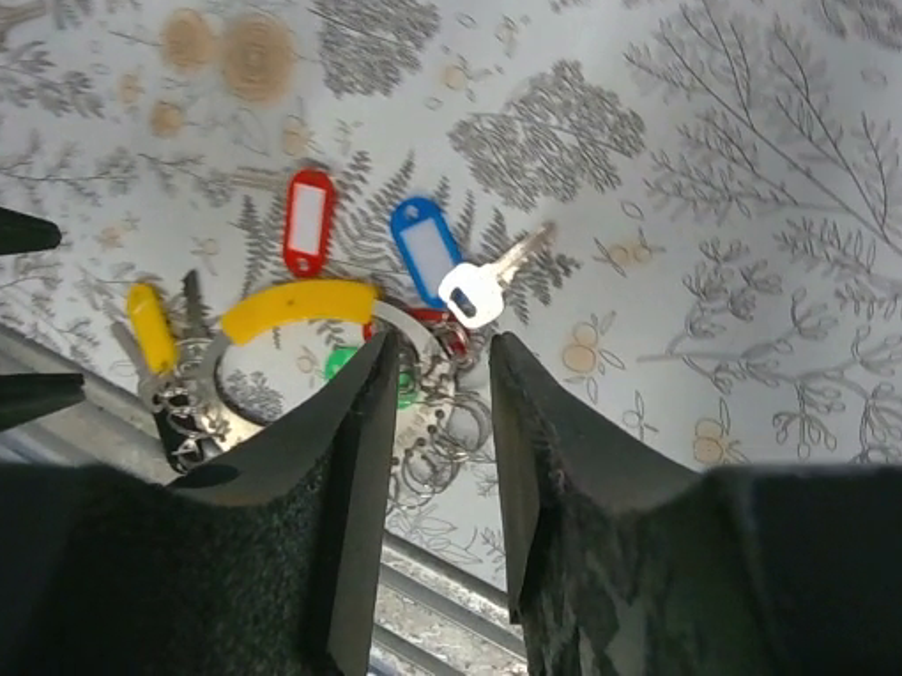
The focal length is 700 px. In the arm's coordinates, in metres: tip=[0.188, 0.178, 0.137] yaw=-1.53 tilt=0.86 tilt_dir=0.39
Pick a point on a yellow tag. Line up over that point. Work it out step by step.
Yellow tag: pixel (271, 308)
Going straight down, the gripper lands at: (574, 282)
Gap right in the picture: about -0.135 m
Gap up in the picture: about -0.016 m
Picture right, in the arm's axes = (cos(yaw), sin(yaw)) = (cos(-1.53), sin(-1.53)) = (0.041, -0.999)
Picture up, in the arm's axes = (-sin(yaw), cos(yaw)) = (0.999, 0.041)
Move = gap right * picture right + gap up * picture up = -0.135 * (0.041, -0.999) + (-0.016) * (0.999, 0.041) = (-0.022, 0.134) m
Goal = tip + move = (0.188, 0.178) + (-0.022, 0.134) = (0.166, 0.312) m
Distance to move = sqrt((-0.022)^2 + 0.134^2) = 0.136 m
Lined up already (within 0.02 m)? 0.136 >= 0.02, so no
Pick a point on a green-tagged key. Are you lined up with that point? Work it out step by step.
Green-tagged key: pixel (412, 397)
Going straight down, the gripper lands at: (574, 282)
Gap right in the picture: about -0.068 m
Gap up in the picture: about -0.051 m
Picture right, in the arm's axes = (cos(yaw), sin(yaw)) = (cos(-1.53), sin(-1.53)) = (0.041, -0.999)
Picture up, in the arm's axes = (-sin(yaw), cos(yaw)) = (0.999, 0.041)
Move = gap right * picture right + gap up * picture up = -0.068 * (0.041, -0.999) + (-0.051) * (0.999, 0.041) = (-0.054, 0.066) m
Goal = tip + move = (0.188, 0.178) + (-0.054, 0.066) = (0.134, 0.244) m
Distance to move = sqrt((-0.054)^2 + 0.066^2) = 0.085 m
Lined up (within 0.02 m)? 0.085 >= 0.02, so no
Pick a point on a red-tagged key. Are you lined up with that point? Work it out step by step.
Red-tagged key: pixel (310, 202)
Going straight down, the gripper lands at: (574, 282)
Gap right in the picture: about -0.116 m
Gap up in the picture: about 0.032 m
Picture right, in the arm's axes = (cos(yaw), sin(yaw)) = (cos(-1.53), sin(-1.53)) = (0.041, -0.999)
Picture up, in the arm's axes = (-sin(yaw), cos(yaw)) = (0.999, 0.041)
Move = gap right * picture right + gap up * picture up = -0.116 * (0.041, -0.999) + 0.032 * (0.999, 0.041) = (0.027, 0.117) m
Goal = tip + move = (0.188, 0.178) + (0.027, 0.117) = (0.215, 0.295) m
Distance to move = sqrt(0.027^2 + 0.117^2) = 0.120 m
Lined up (within 0.02 m)? 0.120 >= 0.02, so no
